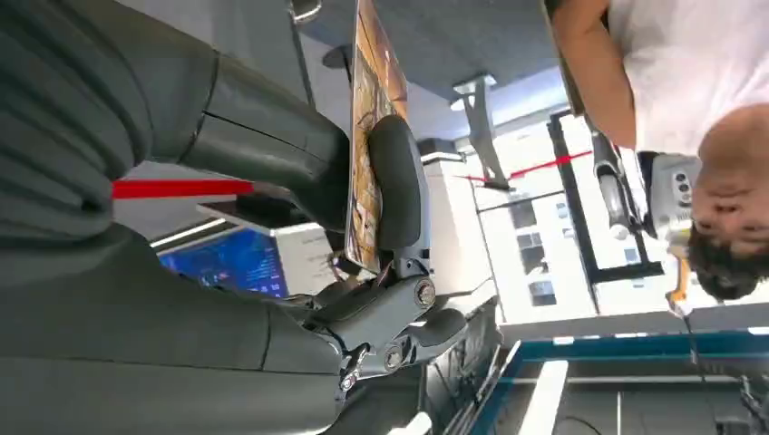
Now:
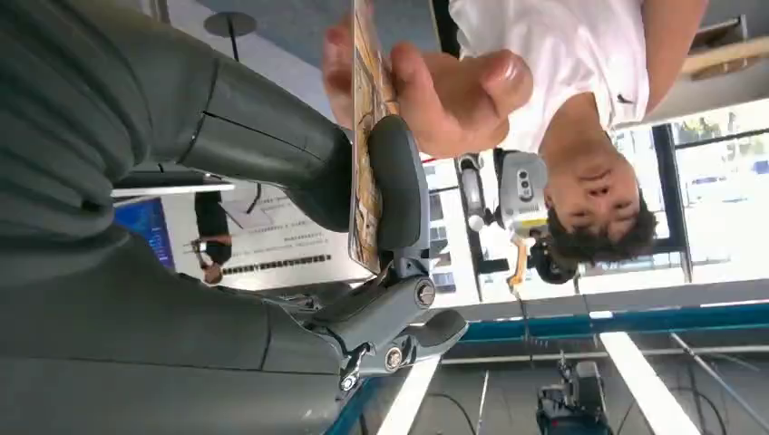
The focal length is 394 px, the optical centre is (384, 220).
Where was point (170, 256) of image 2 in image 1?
[281, 273]
